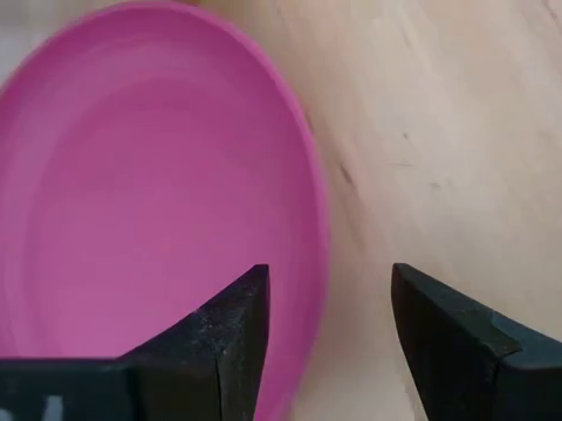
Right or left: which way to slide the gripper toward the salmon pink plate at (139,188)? Left
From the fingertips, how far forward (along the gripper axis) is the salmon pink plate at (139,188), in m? Approx. 0.068 meters
